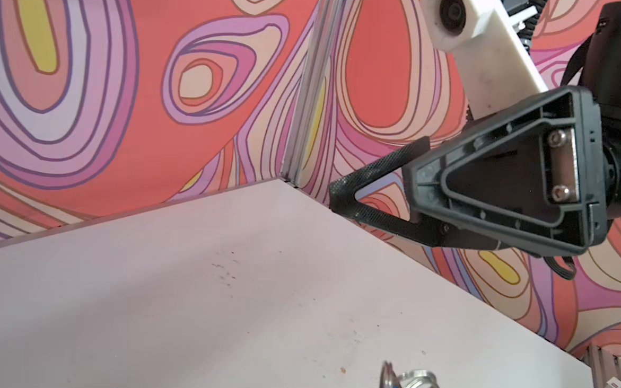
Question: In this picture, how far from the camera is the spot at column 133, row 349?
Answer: 0.394 metres.

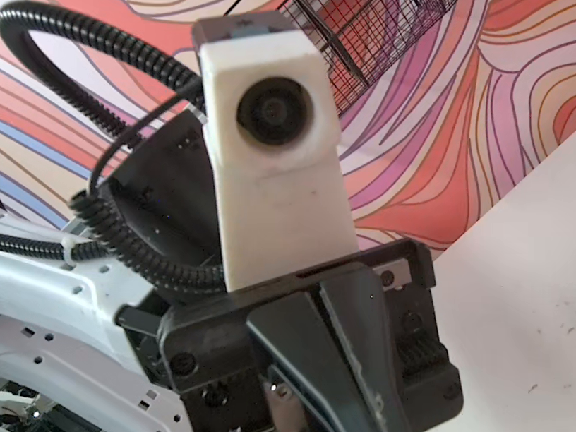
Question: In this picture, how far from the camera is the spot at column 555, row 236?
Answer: 0.507 metres.

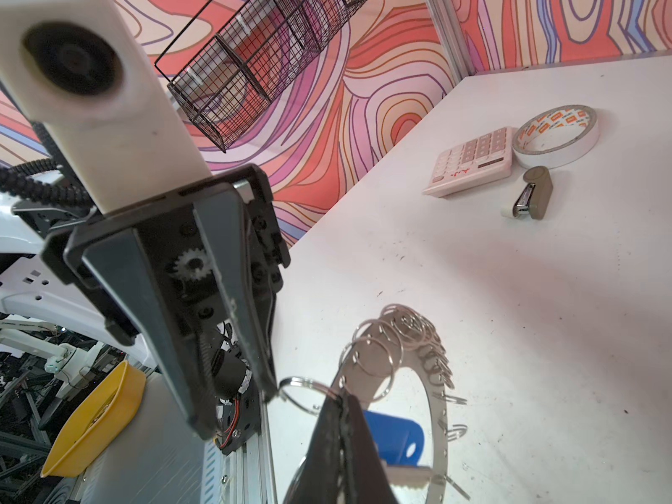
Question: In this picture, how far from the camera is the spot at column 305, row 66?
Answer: 0.548 metres.

